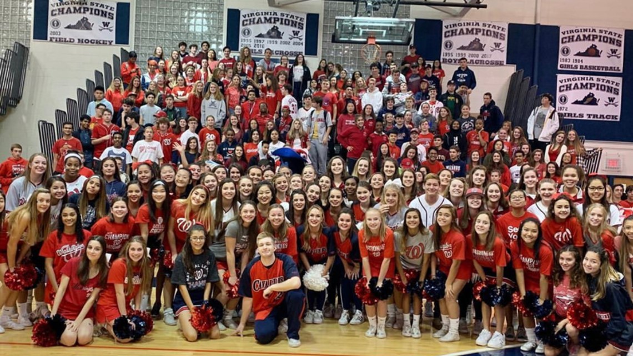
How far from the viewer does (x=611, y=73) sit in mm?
15328

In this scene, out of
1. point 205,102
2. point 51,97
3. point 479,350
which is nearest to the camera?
point 479,350

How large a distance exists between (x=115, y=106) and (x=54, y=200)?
21.0 feet

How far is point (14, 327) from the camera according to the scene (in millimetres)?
5379

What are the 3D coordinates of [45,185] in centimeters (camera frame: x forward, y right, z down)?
(577, -254, 7)

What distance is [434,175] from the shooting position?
20.8 feet

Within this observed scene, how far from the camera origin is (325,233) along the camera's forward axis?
5.96 m

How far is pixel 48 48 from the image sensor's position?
1471 cm

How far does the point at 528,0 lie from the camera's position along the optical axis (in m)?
15.5

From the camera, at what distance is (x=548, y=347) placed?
16.8 feet

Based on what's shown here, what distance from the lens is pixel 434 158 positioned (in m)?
9.91

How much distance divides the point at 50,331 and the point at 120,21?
1146 cm

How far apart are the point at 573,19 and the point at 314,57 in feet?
21.5

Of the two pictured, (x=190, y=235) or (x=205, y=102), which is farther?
(x=205, y=102)

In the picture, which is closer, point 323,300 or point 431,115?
point 323,300

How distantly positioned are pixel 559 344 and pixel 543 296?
425mm

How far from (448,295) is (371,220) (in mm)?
972

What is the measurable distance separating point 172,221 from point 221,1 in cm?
1063

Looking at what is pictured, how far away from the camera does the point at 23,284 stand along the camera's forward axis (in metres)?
5.20

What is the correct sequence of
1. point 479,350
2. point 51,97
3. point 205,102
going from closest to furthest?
point 479,350 → point 205,102 → point 51,97

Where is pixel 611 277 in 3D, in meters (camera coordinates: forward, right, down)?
(4.95, 2.37, 0.80)

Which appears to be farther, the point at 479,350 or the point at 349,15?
the point at 349,15

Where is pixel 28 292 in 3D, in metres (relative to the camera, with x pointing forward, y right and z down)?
(5.73, -2.69, 1.07)
